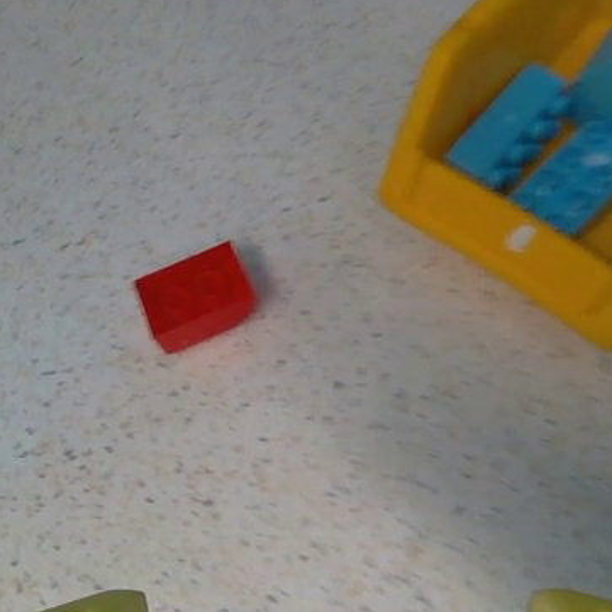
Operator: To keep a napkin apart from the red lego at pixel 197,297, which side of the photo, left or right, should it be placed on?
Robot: right
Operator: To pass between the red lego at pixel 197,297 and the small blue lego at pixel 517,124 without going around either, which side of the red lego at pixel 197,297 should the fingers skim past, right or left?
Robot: right
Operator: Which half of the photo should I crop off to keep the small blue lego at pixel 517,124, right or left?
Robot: left
